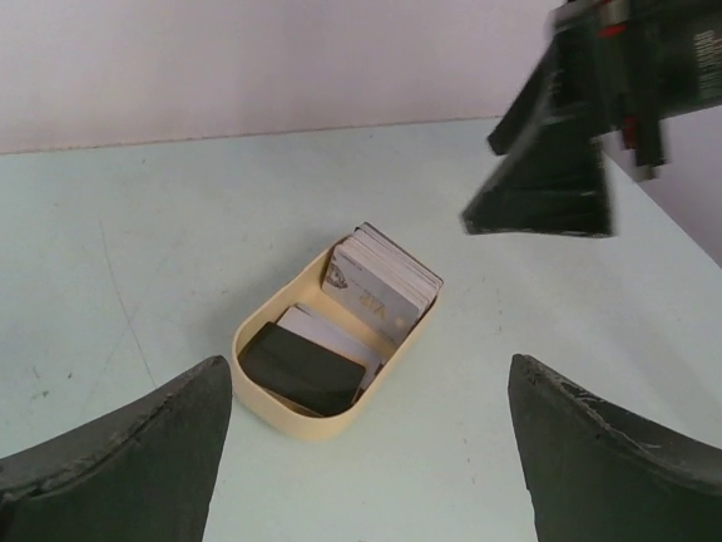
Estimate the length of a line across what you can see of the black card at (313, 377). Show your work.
Actual size ~ 9.0 cm
Opposite edges: (247, 345), (355, 397)
Size in pixels = sqrt((355 - 247)**2 + (397 - 345)**2) = 120 px
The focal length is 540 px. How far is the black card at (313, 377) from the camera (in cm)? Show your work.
Depth = focal length * actual size / size in pixels = 540 * 9.0 / 120 = 40.5 cm
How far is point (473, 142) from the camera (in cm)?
69.3
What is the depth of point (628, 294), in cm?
58.7
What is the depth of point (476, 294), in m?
0.525
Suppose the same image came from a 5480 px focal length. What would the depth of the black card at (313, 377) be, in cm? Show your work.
Depth = focal length * actual size / size in pixels = 5480 * 9.0 / 120 = 411.0 cm
